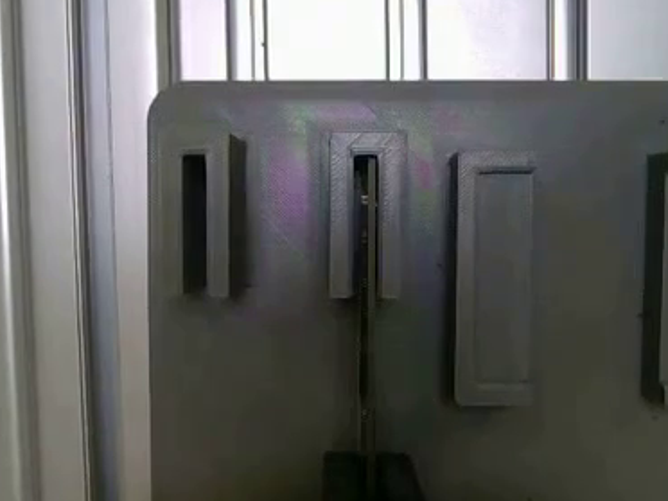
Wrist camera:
1. The slotted grey holder block at (365,219): less than 0.1 m from camera? True or false?
False.
2. 0.23 m: is the surface at (157,316) farther than that from the camera? True or false?
False.
3. Give an estimate of the distance between the grey holder plate at (266,412) and the slotted grey holder block at (365,219). Roughly is fine.
Around 0.06 m.
4. Compute the depth of the grey holder plate at (266,412) in camera coordinates. Roughly is fine.
Around 0.17 m.
5. Does the surface at (155,254) lie beyond 0.1 m of the camera? True or false?
True.
